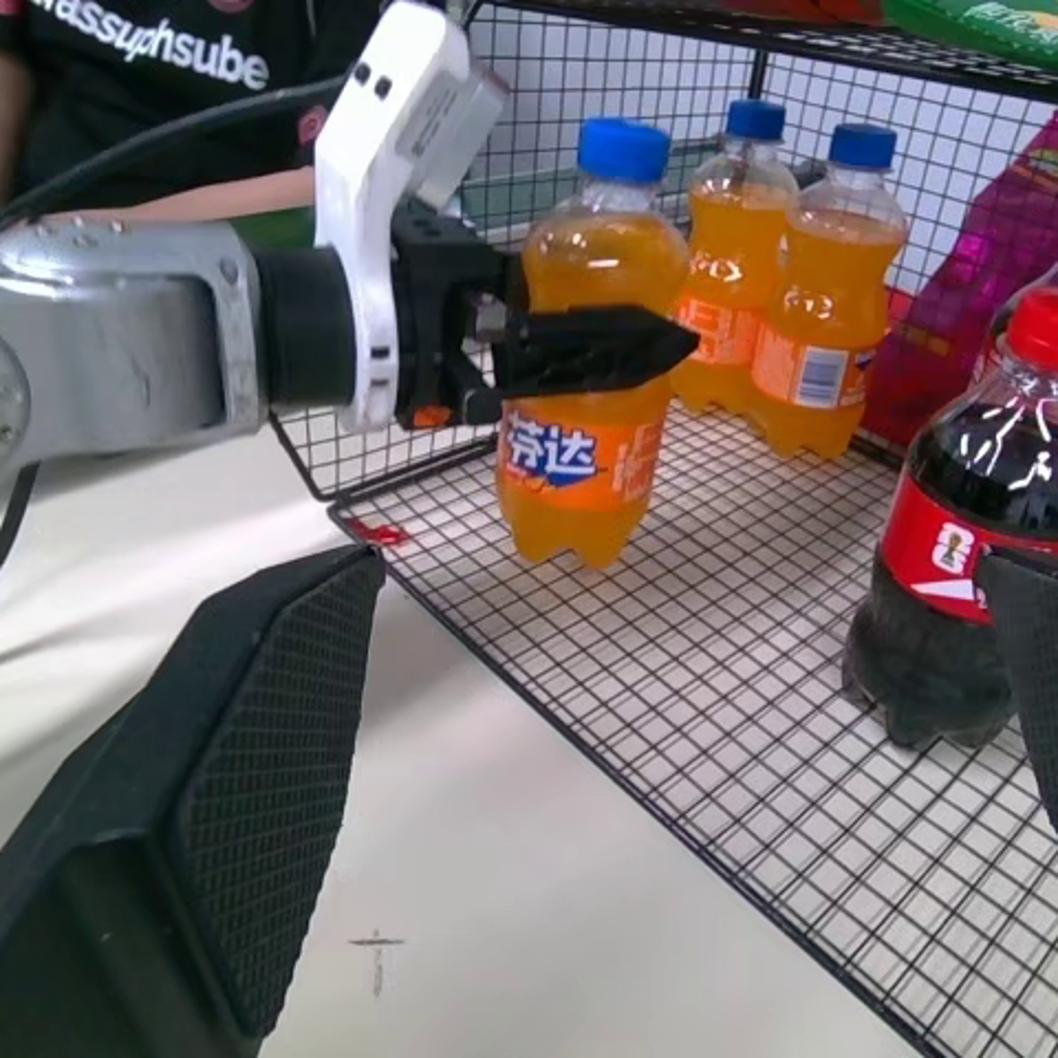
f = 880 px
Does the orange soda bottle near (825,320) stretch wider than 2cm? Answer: yes
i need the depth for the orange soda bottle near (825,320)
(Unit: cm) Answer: 42.2
